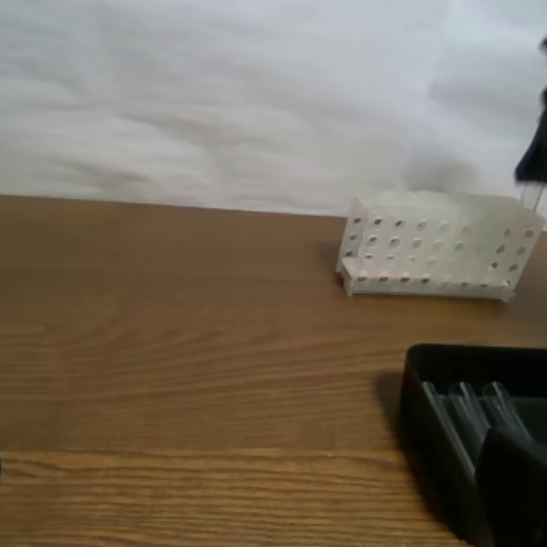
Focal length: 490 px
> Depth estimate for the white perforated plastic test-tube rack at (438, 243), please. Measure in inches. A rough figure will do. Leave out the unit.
19
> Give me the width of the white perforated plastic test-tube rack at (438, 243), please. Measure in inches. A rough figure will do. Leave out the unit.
4
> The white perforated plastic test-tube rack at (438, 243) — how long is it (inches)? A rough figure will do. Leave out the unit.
7
